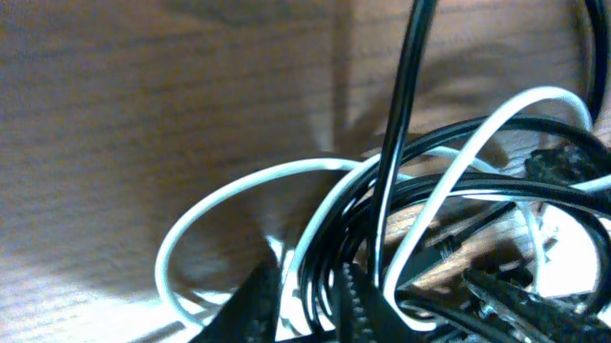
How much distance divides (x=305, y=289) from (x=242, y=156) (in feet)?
0.151

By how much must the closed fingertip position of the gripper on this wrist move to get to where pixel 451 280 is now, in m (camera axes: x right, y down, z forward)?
(0.058, 0.010, 0.027)

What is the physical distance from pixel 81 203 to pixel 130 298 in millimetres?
31

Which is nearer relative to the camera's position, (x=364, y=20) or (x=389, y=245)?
(x=364, y=20)

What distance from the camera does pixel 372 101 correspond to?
8.5 cm

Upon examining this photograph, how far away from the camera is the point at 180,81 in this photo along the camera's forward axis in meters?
0.069

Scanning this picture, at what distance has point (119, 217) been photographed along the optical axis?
7.6 centimetres

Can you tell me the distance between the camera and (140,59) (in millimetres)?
65

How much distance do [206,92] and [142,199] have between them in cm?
3.1

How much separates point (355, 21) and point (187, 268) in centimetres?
7.9

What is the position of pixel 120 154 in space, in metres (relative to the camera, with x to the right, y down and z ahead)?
(-0.043, -0.004, 0.071)

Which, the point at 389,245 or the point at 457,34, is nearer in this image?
the point at 457,34

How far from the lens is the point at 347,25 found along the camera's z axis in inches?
2.96

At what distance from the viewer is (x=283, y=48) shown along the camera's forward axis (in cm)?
7.3

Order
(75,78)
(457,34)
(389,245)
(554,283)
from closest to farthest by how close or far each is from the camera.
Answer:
(75,78), (457,34), (389,245), (554,283)

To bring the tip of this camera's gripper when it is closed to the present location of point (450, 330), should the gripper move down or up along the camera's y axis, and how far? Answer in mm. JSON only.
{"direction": "down", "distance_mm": 29}

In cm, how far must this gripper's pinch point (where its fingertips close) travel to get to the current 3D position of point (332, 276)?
0.9

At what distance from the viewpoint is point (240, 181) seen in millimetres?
81

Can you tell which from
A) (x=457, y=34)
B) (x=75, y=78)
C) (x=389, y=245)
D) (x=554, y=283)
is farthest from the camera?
(x=554, y=283)

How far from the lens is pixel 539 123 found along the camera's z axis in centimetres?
8.8

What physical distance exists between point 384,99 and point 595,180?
7.0cm

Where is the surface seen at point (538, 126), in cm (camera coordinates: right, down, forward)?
(6.7, -1.3, 8.9)

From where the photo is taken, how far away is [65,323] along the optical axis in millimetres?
82

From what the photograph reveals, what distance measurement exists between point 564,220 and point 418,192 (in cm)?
8.4

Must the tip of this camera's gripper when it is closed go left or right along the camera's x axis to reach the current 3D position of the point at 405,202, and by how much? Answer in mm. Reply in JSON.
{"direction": "right", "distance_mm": 30}

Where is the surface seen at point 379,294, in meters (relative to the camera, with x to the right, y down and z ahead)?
(0.016, 0.028, 0.071)
